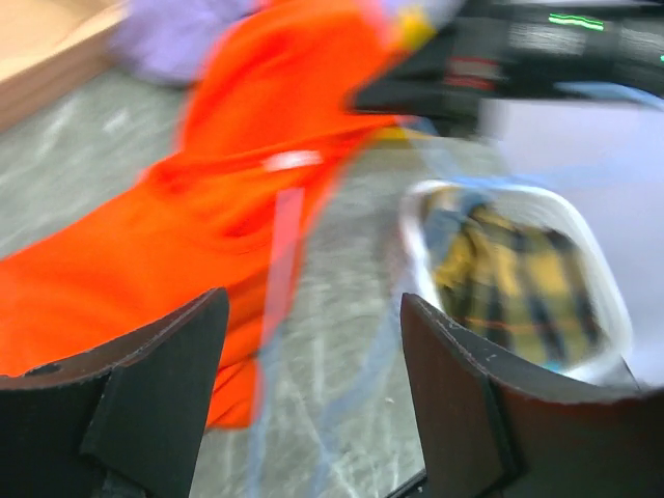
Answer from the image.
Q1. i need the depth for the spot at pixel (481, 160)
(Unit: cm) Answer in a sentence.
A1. It's roughly 68.1 centimeters from the lens.

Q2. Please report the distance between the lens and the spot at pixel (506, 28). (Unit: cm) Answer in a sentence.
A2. The camera is 23.6 centimeters from the spot at pixel (506, 28).

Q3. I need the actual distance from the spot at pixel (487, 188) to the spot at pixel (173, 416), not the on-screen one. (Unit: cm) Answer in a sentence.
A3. That's roughly 47.3 centimeters.

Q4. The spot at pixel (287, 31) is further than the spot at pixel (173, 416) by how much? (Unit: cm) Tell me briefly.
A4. Something like 19.6 centimeters.

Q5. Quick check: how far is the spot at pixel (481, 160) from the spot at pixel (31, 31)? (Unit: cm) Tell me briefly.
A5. Roughly 61.7 centimeters in a straight line.

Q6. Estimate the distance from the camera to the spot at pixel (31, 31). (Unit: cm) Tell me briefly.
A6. 37.6 centimeters or so.

